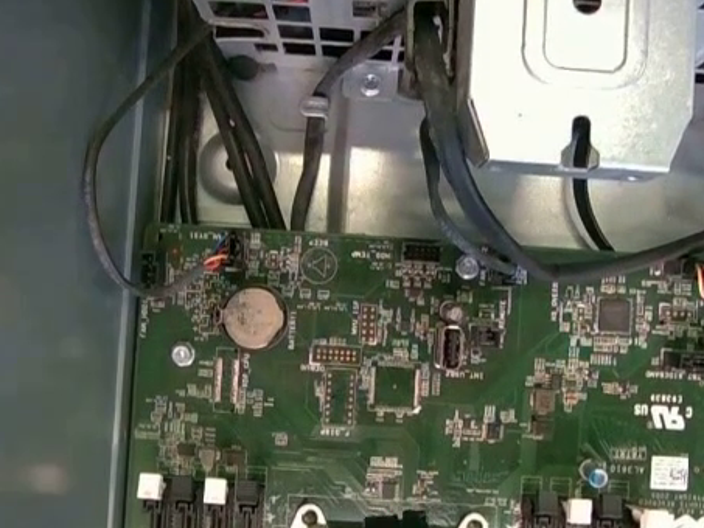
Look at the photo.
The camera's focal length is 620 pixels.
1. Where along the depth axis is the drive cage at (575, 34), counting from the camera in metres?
0.131
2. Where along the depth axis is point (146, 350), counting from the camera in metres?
0.209
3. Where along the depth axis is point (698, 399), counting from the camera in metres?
0.207
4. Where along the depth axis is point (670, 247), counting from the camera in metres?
0.201
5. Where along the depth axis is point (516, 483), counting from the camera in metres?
0.206
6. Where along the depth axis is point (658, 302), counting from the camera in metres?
0.210
